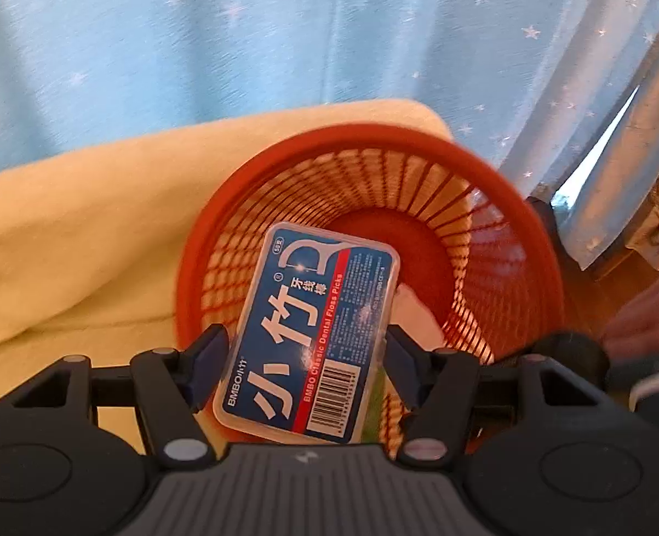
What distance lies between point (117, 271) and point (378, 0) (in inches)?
15.94

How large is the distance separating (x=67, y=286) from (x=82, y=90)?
19.8 cm

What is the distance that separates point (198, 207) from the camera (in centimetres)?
26.7

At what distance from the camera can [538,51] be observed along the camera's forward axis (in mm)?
513

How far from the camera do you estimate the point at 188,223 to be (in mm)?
272

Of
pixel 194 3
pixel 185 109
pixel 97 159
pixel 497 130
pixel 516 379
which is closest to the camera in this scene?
pixel 516 379

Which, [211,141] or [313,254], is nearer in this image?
[313,254]

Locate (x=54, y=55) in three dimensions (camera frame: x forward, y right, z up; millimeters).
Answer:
(277, -256, 194)

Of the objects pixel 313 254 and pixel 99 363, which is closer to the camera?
pixel 313 254

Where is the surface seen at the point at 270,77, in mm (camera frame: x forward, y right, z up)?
(434, -68, 221)

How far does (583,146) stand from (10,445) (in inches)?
42.12

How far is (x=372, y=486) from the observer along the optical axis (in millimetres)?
56

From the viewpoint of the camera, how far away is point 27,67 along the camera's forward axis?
10.47 inches

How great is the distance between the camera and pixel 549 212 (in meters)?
1.011

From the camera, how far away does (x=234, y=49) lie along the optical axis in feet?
1.248

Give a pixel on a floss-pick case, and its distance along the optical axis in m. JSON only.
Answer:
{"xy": [308, 335], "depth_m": 0.142}

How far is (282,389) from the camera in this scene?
13.6 centimetres

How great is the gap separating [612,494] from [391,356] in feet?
0.275
